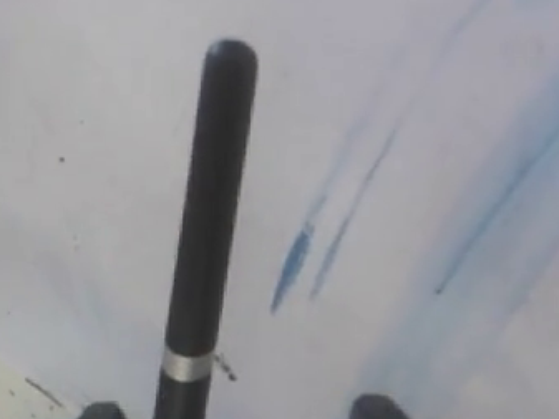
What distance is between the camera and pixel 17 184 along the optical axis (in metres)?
0.213

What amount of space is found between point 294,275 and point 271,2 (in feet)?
0.175

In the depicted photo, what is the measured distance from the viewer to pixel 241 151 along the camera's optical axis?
160 millimetres

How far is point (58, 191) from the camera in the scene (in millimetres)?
204

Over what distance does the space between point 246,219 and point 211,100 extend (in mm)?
27

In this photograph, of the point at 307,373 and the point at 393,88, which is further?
the point at 307,373

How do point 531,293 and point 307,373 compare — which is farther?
point 307,373

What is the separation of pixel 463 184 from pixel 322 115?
0.030m

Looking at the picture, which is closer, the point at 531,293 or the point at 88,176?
the point at 531,293

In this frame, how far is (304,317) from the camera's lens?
16.6 cm

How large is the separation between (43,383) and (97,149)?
2.76 inches

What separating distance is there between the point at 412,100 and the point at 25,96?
0.348 feet

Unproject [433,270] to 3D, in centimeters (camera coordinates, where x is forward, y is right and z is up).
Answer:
(14.7, 2.7, -1.1)

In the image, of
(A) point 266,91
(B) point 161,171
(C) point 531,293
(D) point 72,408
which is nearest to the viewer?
(C) point 531,293

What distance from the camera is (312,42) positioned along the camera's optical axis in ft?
0.498

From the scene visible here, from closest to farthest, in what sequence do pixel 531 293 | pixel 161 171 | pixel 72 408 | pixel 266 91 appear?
pixel 531 293
pixel 266 91
pixel 161 171
pixel 72 408

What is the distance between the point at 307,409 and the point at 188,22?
0.276ft

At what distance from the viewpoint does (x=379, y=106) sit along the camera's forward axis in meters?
0.147

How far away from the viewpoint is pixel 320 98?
15.3 centimetres

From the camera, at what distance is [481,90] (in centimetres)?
13.5

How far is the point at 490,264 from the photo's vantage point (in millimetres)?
141

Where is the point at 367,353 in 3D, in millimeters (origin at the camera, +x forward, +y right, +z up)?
(159, 17, -28)

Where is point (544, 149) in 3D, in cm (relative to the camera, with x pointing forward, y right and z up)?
(13.2, 4.1, 0.9)
